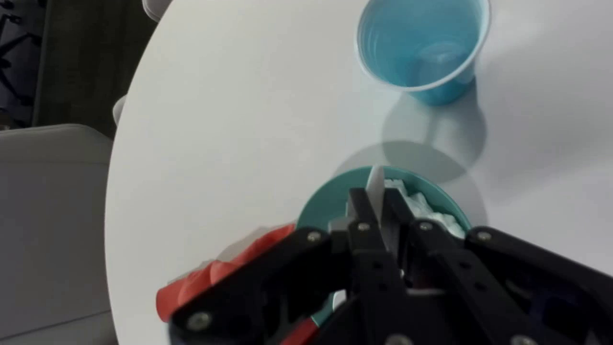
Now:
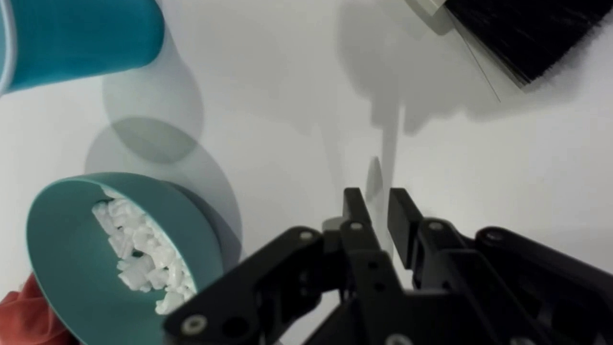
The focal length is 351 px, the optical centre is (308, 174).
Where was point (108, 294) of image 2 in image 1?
hidden
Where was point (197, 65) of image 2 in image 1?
[491, 115]
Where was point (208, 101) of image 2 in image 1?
[491, 143]
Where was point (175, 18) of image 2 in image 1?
[484, 78]
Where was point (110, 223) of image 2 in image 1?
hidden
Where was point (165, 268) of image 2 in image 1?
hidden
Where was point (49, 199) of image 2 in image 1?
[339, 181]
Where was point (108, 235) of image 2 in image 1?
hidden
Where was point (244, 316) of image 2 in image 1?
on the gripper
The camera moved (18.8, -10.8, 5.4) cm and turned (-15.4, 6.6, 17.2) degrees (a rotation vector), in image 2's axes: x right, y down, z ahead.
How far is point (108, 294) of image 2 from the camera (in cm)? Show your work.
Same point in image 1: hidden, so can't triangulate
Depth by eye ≈ 31.8 cm
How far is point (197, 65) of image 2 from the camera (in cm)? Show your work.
Same point in image 1: (491, 115)
Lens distortion: small
With the camera's turn undone = (491, 115) rotated by (15.4, -6.6, -17.2) degrees = (418, -33)
Shift in x = 418 - 197 = 221 px
Pixels from centre = 418 - 308 = 110 px
Depth = (focal length * move right - pixels from centre * move ahead) / shift = (351 * 18.8 - 110 * 5.4) / 221 = (6598.8 - 594) / 221 = 6004.8 / 221 = 27.2 cm
